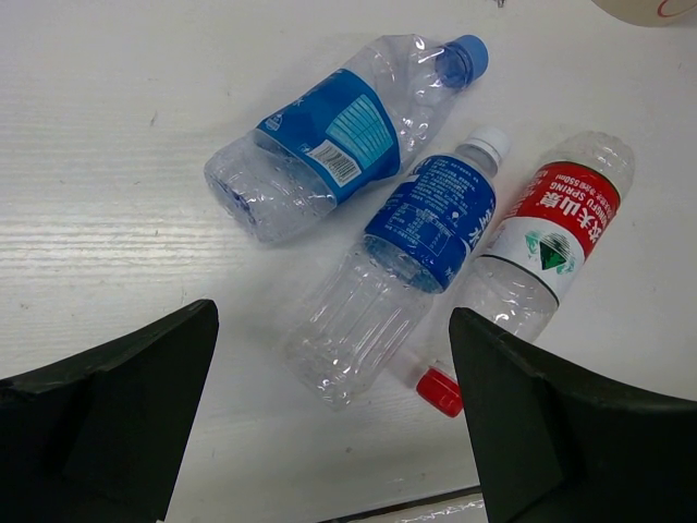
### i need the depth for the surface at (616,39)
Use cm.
37.3 cm.

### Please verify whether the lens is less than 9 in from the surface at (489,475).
Yes.

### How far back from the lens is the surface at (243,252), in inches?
10.9 in.

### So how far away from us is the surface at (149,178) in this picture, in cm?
26.2 cm.

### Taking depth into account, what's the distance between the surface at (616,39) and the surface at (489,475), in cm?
41.9 cm.

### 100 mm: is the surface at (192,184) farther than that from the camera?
Yes.

